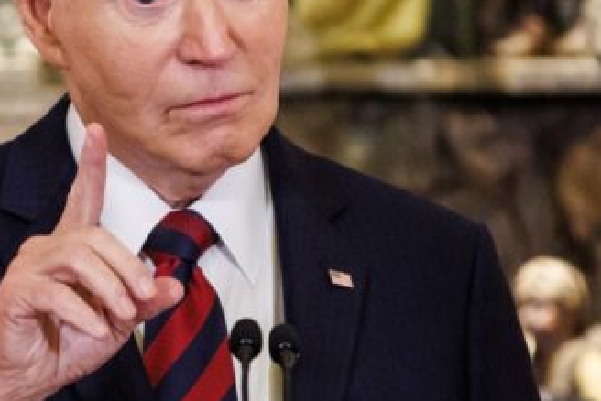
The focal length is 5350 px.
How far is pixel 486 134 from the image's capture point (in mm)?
19825

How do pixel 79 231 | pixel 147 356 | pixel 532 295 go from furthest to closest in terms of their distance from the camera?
1. pixel 532 295
2. pixel 147 356
3. pixel 79 231

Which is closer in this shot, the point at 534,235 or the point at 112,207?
the point at 112,207

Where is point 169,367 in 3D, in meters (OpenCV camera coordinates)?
(-0.12, 0.16, 5.03)

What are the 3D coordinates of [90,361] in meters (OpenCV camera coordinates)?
(-0.17, 0.13, 4.36)

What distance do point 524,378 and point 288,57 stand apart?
14037mm

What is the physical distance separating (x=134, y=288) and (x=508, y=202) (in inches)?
617

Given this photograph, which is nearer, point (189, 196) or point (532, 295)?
point (189, 196)

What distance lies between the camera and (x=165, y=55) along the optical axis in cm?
494

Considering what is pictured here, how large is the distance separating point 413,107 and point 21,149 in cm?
1430

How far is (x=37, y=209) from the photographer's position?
17.4 feet

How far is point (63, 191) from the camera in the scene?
5.33 metres

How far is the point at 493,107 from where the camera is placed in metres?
19.9

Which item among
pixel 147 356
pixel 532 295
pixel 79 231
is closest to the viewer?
pixel 79 231

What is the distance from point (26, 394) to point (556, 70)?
15.2 m

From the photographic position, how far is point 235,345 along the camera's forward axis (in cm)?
474

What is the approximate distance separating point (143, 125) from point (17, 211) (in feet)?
0.97

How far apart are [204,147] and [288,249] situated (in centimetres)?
32

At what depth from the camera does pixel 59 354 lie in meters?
4.37

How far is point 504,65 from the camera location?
64.7 feet

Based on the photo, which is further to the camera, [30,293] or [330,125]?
[330,125]

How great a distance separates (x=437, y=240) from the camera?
549cm

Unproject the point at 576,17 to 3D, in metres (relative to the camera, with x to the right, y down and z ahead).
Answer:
(1.03, -0.68, 19.92)
